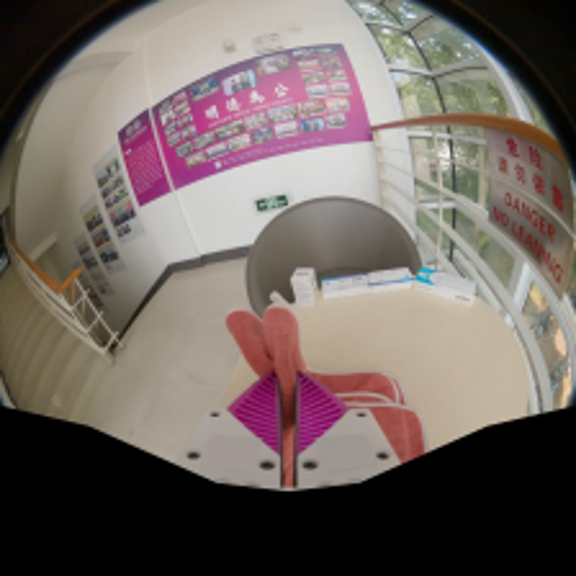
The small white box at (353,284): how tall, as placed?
2.2 cm
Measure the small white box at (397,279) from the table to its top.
2.3 cm
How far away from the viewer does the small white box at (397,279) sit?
48.0 cm
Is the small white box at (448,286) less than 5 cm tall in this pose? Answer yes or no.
Yes
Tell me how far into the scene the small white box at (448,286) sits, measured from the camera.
40.7 cm
